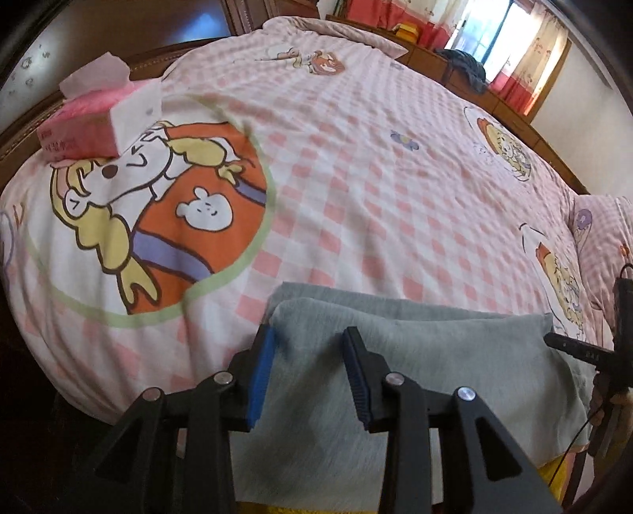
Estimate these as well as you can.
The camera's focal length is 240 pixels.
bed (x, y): (396, 166)
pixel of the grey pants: (415, 356)
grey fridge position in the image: Not found.
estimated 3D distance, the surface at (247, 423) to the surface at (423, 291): 0.16 m.
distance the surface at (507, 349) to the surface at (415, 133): 0.39 m.
